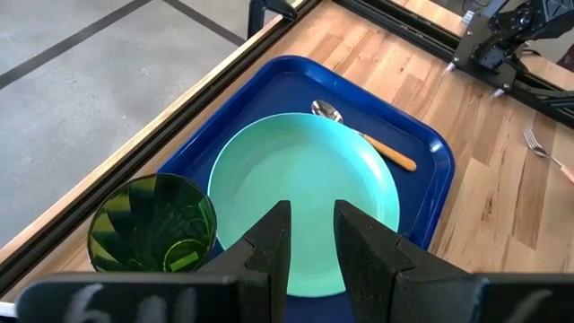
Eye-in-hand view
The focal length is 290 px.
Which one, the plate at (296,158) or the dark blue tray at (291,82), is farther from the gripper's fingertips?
The dark blue tray.
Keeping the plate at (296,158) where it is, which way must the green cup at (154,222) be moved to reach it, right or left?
Right.
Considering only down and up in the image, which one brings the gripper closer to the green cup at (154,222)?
Down.
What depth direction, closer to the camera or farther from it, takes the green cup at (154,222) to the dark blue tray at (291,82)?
Farther.
